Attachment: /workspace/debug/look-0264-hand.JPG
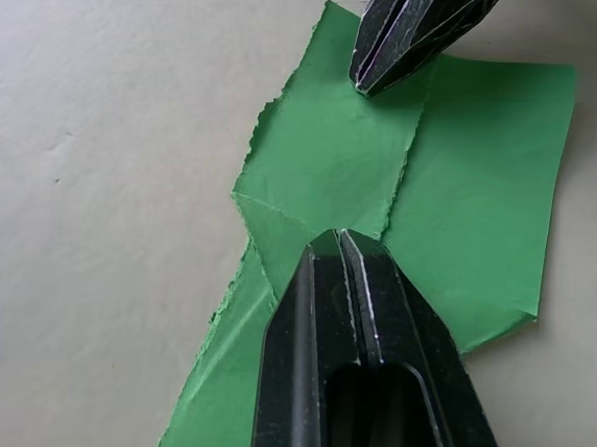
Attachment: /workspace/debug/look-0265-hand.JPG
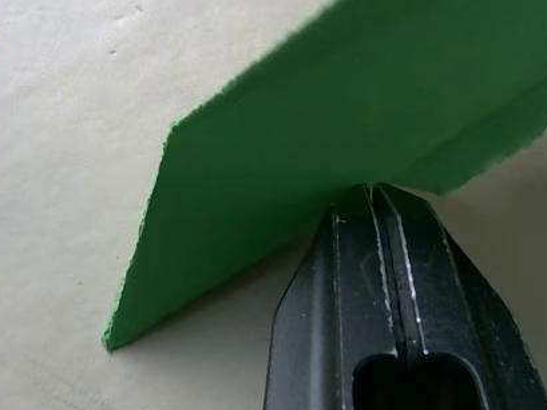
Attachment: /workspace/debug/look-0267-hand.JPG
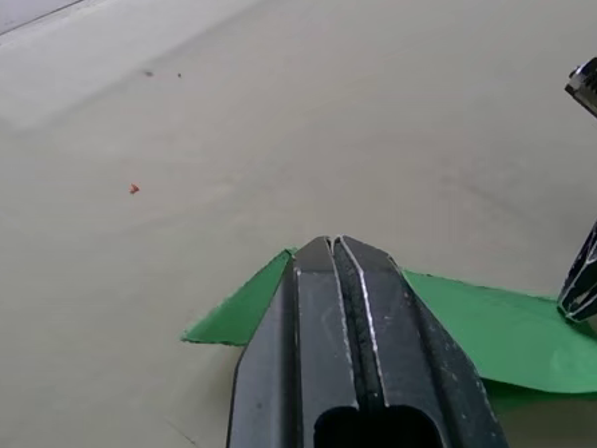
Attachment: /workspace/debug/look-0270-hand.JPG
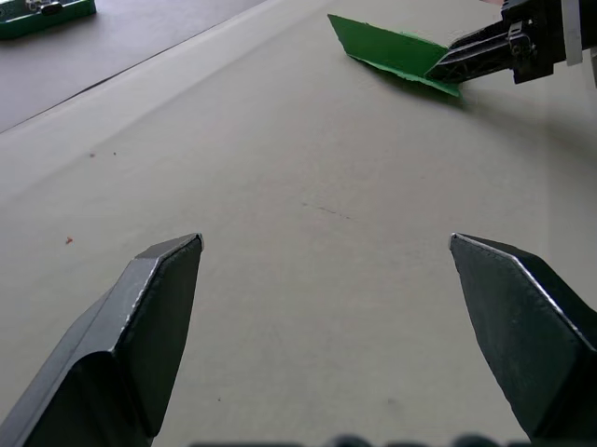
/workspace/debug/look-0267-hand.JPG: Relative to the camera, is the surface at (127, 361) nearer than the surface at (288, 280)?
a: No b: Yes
a: No
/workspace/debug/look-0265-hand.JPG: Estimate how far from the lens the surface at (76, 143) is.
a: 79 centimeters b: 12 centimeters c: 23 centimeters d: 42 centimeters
b: 12 centimeters
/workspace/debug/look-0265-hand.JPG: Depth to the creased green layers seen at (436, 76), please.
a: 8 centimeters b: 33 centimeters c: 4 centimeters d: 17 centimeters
a: 8 centimeters
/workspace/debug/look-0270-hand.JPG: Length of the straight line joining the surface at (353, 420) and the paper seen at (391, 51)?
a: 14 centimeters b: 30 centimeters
b: 30 centimeters
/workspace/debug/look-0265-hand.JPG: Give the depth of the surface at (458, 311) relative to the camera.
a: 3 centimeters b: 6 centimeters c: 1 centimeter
b: 6 centimeters
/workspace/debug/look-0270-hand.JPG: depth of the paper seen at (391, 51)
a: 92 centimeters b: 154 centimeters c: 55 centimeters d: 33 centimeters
d: 33 centimeters
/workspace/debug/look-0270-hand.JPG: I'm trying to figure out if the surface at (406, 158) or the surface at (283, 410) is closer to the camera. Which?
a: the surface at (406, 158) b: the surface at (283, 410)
b: the surface at (283, 410)
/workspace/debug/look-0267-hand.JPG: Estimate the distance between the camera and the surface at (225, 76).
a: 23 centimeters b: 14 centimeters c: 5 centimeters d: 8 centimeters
a: 23 centimeters
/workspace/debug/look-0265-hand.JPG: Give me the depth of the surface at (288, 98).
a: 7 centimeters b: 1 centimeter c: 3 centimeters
a: 7 centimeters
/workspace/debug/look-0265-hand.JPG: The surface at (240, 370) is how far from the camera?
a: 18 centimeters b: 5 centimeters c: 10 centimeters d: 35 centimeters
c: 10 centimeters
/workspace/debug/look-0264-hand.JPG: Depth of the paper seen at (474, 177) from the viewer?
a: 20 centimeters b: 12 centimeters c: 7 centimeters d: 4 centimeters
b: 12 centimeters
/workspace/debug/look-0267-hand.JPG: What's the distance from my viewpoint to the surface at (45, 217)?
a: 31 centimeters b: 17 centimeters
b: 17 centimeters
